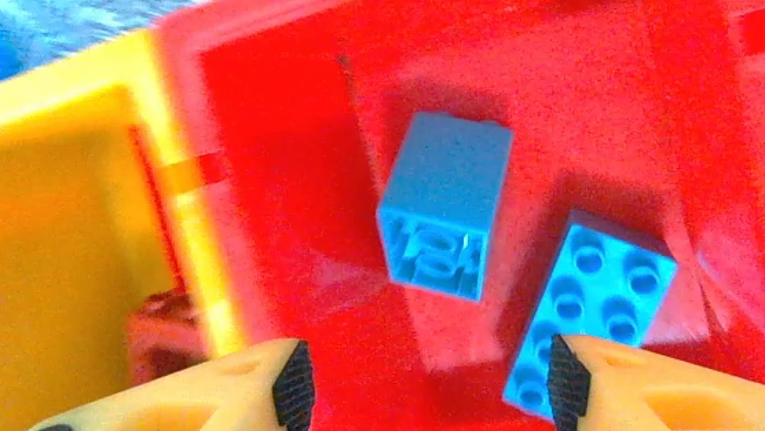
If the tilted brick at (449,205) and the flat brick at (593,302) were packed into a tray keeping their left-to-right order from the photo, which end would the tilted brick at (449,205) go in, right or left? left
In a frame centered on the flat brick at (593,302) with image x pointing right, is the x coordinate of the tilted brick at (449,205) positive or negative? negative
